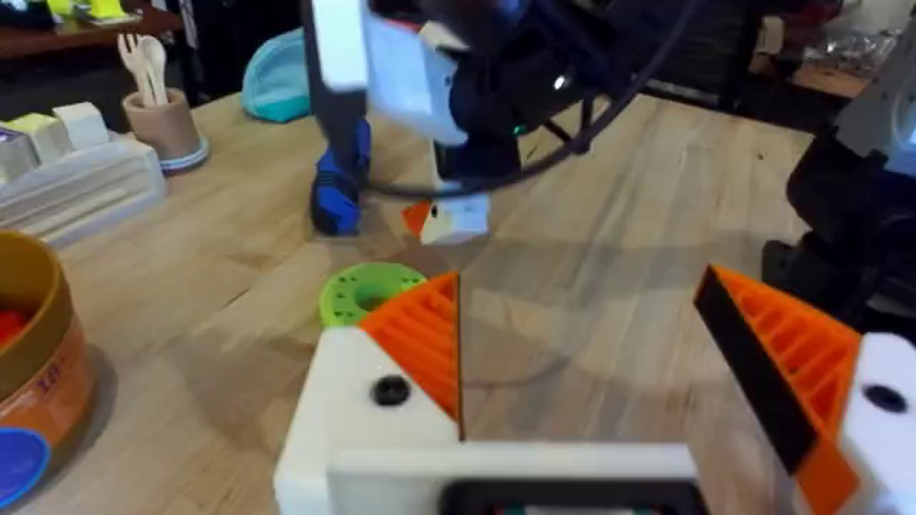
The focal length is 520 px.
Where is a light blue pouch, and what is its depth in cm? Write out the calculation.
Location: (275, 85)
Endpoints: (270, 40), (277, 121)
Size in the image = √((277 − 270)² + (121 − 40)²) = 81 px
Real size ≈ 9.5 cm
Distance = focal length × real size ÷ size in the image = 520 × 9.5 ÷ 81 = 61.0 cm
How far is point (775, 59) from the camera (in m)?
1.539
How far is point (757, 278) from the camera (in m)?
0.490
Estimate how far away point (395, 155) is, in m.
0.628
